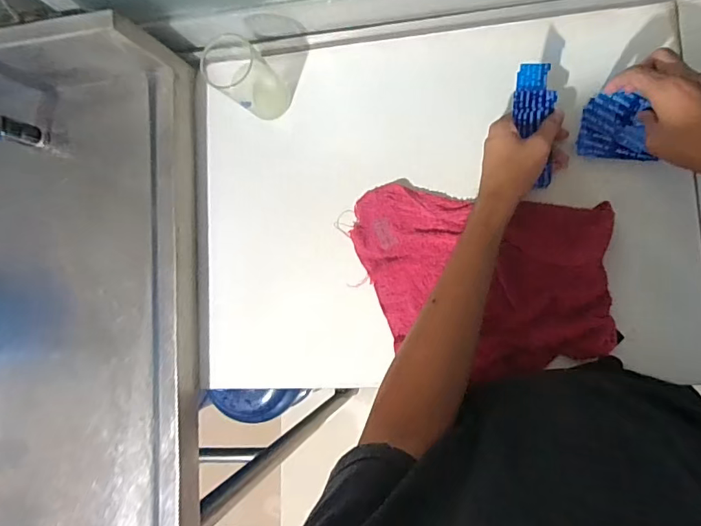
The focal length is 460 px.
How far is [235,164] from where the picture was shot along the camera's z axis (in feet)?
2.057

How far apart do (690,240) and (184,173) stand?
584 mm

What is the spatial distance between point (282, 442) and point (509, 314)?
540mm

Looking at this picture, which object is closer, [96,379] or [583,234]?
[583,234]

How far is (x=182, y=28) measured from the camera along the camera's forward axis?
55.0 centimetres

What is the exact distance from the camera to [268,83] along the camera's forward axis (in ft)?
1.903

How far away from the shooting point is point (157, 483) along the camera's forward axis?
56.3 cm

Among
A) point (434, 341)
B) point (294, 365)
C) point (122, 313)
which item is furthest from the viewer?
point (294, 365)

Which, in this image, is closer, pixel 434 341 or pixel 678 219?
pixel 434 341

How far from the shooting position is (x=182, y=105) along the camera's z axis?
1.919 ft

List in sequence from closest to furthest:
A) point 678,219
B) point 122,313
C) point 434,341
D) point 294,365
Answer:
point 434,341 → point 678,219 → point 122,313 → point 294,365

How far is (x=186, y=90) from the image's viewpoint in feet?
1.940

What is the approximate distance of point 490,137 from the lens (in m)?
0.462

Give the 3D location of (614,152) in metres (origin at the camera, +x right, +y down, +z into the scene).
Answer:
(0.282, -0.118, 0.456)

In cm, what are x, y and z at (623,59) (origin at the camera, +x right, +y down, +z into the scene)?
(30.9, -22.9, 47.7)

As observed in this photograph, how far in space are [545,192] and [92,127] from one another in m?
0.570

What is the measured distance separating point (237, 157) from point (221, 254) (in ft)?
0.434

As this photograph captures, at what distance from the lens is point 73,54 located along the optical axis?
1.858ft

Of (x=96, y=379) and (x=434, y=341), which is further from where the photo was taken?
(x=96, y=379)

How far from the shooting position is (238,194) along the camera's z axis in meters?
0.629

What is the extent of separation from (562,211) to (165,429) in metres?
0.511

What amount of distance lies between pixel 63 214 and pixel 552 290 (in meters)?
0.614

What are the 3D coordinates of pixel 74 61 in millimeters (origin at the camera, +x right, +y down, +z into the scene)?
(-322, -240, 573)
